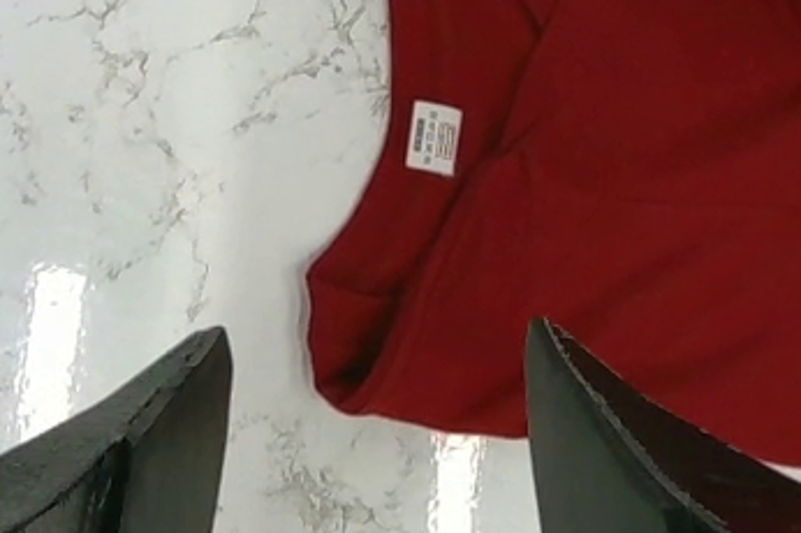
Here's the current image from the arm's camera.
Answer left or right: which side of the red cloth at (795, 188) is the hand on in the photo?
left
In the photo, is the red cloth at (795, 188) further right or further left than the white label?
right
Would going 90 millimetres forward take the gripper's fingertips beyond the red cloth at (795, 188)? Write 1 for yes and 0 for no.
0
